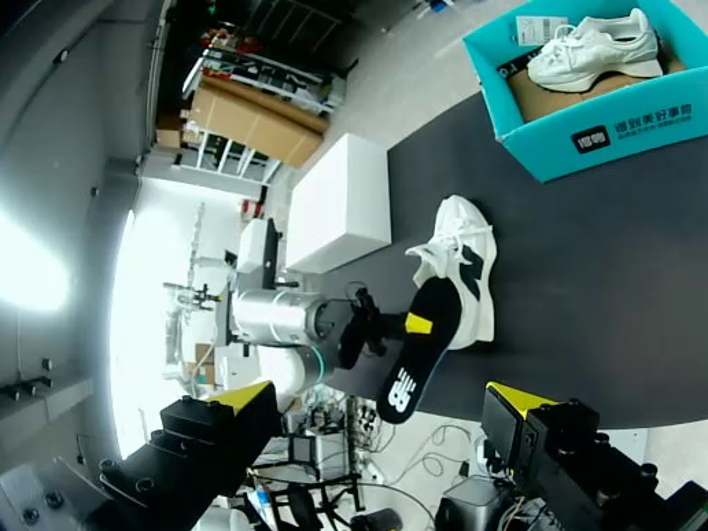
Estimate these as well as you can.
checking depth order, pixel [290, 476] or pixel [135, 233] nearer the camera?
pixel [290, 476]
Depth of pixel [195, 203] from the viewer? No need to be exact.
15 feet
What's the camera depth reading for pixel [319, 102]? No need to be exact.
11 feet
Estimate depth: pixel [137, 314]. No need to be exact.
12 feet
